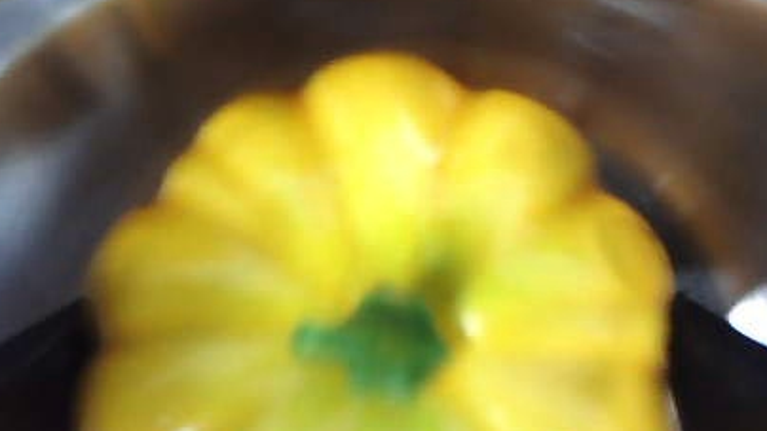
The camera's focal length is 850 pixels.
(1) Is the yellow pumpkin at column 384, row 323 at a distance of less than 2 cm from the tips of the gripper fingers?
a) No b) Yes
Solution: a)
